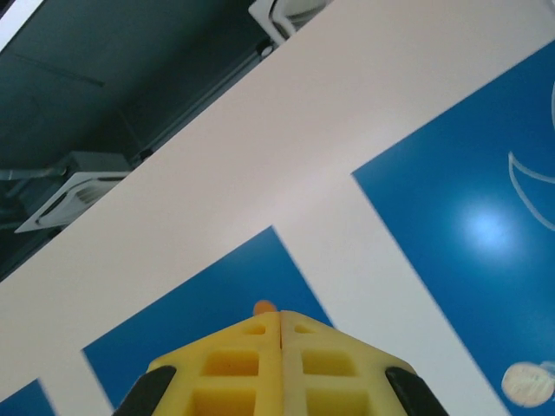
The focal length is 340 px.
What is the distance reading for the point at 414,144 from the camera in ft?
1.308

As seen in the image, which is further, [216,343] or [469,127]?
[469,127]

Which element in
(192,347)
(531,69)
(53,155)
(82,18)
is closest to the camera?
(192,347)

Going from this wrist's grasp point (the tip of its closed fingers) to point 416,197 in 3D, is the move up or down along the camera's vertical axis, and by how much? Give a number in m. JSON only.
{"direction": "up", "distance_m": 0.046}

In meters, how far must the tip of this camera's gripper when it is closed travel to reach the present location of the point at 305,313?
0.378

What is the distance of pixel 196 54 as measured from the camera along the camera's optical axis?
2.053 meters

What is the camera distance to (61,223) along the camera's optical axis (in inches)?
104.75

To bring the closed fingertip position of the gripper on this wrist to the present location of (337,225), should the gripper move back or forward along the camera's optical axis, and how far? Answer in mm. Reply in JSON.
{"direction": "forward", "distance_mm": 339}

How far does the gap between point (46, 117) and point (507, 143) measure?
256.5 cm

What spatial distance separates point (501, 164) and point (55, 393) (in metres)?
0.783

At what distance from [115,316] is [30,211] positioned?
259.1cm

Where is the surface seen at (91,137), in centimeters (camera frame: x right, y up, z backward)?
(-131.3, 50.4, -241.0)

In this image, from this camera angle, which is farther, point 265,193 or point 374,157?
point 265,193

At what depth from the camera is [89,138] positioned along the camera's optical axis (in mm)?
2417

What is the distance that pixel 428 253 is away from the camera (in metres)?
0.403

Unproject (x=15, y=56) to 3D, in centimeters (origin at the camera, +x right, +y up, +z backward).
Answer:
(-139.4, 80.9, -180.6)

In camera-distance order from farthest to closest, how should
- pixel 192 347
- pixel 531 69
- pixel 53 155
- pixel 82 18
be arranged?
1. pixel 53 155
2. pixel 82 18
3. pixel 531 69
4. pixel 192 347

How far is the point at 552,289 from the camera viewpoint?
0.366 m

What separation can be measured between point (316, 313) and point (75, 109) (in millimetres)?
2372

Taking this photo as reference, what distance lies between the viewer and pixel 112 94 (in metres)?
2.207

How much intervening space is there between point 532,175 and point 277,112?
301 millimetres

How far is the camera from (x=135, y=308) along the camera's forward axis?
540 millimetres

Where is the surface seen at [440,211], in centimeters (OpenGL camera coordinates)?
(19.2, -0.3, -39.5)

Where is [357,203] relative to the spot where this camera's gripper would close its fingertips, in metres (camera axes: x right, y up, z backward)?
(0.100, 0.040, -0.330)

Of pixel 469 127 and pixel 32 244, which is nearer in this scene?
pixel 469 127

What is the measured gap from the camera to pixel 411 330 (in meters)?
0.415

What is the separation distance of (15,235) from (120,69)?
5.688ft
